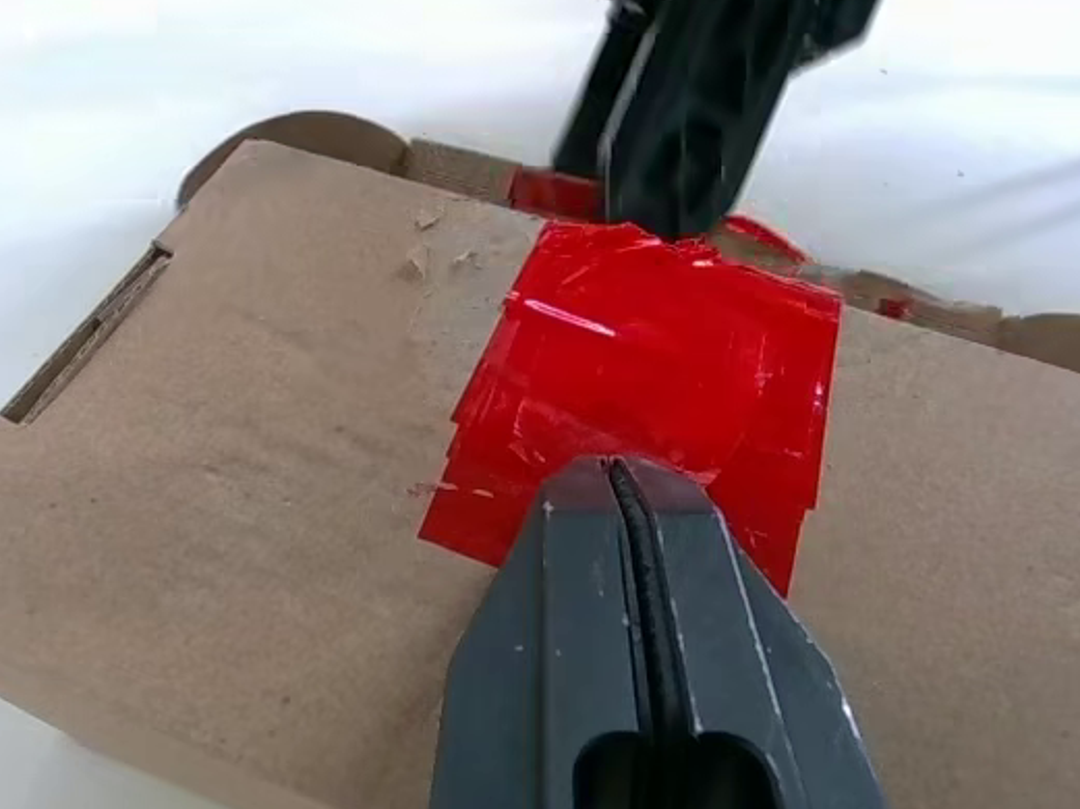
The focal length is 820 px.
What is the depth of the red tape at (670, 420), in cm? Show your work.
Actual span: about 4.9 cm
Edges: (472, 375), (822, 455)
Span in the image = sqrt((822 - 472)^2 + (455 - 375)^2) = 359 px
Depth = focal length * actual span / span in the image = 820 * 4.9 / 359 = 11.2 cm
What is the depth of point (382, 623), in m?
0.095
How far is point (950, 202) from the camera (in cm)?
22.1
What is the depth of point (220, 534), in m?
0.102
